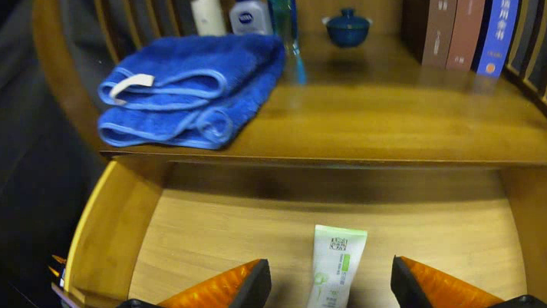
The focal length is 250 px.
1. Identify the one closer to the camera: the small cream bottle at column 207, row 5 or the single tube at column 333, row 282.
the single tube
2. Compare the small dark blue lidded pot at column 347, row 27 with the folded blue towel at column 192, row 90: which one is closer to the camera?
the folded blue towel
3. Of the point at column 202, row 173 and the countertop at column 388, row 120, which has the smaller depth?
the countertop at column 388, row 120
